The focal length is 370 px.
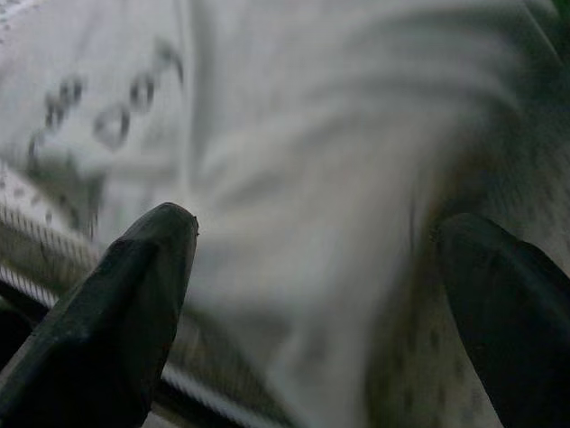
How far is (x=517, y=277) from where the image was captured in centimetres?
7.0

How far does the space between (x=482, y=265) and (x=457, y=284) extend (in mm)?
13

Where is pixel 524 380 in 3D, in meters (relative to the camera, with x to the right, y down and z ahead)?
(0.044, 0.031, 0.068)

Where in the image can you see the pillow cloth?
(294, 176)

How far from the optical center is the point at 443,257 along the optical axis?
9.9 centimetres

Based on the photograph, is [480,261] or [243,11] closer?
[480,261]

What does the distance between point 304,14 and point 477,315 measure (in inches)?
6.03

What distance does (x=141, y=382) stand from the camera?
70mm

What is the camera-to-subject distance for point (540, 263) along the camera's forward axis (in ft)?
0.234

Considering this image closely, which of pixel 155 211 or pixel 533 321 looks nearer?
pixel 533 321

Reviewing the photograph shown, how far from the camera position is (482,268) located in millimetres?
80

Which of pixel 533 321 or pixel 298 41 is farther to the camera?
pixel 298 41

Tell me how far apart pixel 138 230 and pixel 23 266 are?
28.8cm

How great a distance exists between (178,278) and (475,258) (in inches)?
2.68

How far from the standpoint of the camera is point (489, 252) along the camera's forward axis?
7.8 cm

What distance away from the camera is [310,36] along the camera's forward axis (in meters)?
0.170

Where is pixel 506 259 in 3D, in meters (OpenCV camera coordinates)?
(0.044, 0.009, 0.074)

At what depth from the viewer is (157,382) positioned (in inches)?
3.09
